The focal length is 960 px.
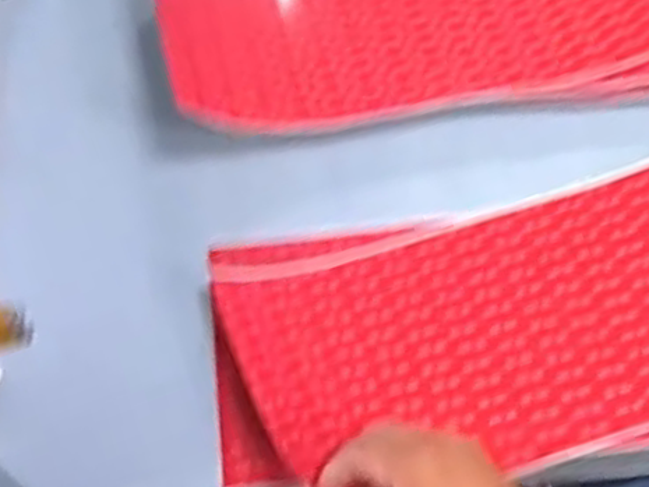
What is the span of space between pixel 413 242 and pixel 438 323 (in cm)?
6.4

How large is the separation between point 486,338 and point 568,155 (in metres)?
0.205

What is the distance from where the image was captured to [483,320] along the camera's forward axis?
0.680 m

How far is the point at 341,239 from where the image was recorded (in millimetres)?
706

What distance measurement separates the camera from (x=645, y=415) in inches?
25.72

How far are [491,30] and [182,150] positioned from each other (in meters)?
0.263

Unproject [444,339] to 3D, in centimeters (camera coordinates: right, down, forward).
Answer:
(8.3, 6.5, 67.3)

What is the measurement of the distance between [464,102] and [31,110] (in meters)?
0.338

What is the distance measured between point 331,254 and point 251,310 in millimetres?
79

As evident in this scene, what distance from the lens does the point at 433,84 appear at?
2.421 feet

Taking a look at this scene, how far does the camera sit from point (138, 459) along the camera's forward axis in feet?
2.191

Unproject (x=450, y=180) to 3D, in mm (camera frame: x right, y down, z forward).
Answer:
(104, -53, 797)

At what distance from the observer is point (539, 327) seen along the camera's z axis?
679 mm

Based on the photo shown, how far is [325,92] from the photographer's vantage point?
72.3cm

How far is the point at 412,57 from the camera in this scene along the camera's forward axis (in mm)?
747

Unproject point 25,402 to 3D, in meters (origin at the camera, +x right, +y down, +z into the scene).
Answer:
(-0.200, 0.105, 0.654)

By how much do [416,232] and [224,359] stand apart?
17.3cm

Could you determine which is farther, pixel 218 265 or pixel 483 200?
pixel 483 200

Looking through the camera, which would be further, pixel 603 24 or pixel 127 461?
pixel 603 24

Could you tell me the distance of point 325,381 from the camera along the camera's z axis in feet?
2.140
